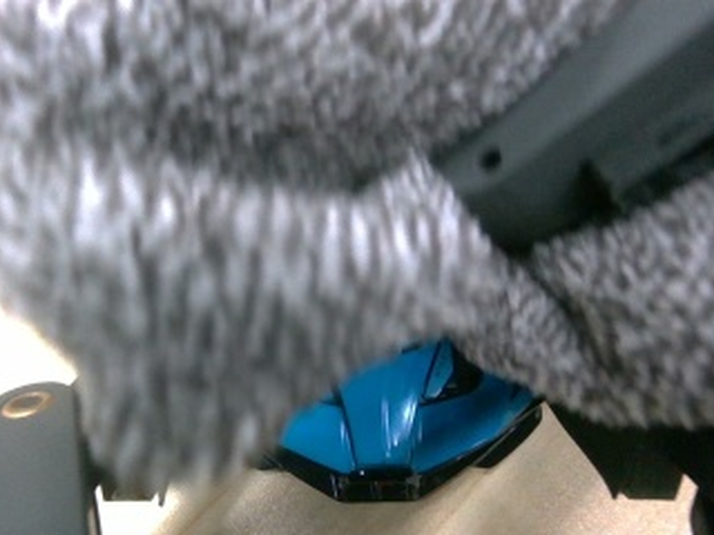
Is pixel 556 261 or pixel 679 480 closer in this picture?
pixel 556 261

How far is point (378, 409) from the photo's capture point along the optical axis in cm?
8.3

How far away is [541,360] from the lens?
0.210 feet

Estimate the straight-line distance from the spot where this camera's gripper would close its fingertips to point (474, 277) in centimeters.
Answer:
5.6

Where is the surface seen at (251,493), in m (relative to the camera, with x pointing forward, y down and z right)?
(0.094, 0.045, -0.021)

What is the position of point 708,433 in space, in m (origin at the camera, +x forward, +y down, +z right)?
(0.070, 0.023, 0.048)

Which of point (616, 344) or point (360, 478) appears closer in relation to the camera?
point (616, 344)

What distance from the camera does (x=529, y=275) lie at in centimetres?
6.3

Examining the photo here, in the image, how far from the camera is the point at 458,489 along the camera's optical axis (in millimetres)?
98

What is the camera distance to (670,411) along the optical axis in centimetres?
5.7

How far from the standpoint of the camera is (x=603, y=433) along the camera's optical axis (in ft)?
0.277

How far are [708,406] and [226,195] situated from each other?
2.14 inches

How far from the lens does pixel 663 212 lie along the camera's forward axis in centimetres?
5.2

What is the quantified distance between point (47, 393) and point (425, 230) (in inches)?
2.45

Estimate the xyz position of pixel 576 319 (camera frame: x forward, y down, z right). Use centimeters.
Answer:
(6.2, 0.7, 2.7)

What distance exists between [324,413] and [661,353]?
5.0 cm

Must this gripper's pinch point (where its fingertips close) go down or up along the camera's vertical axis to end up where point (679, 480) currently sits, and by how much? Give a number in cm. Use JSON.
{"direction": "down", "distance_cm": 2.6}

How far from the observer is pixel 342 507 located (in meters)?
0.094

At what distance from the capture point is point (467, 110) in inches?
2.04

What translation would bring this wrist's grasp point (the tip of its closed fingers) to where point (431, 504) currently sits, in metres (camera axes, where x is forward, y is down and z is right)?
(-0.018, 0.039, 0.013)

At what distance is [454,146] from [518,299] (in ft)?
0.073

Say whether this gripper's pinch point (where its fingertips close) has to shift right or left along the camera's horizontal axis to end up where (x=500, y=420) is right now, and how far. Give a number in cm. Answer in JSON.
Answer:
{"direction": "right", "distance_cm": 2.4}

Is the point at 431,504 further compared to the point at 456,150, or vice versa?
the point at 431,504
